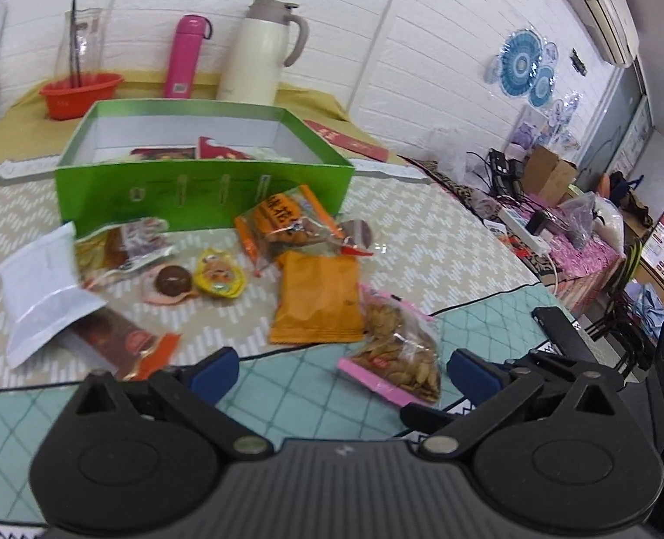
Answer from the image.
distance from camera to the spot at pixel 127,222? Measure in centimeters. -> Around 21.8cm.
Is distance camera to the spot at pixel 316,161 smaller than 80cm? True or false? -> True
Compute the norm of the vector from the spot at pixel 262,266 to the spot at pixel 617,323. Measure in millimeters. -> It comes to 1636mm.
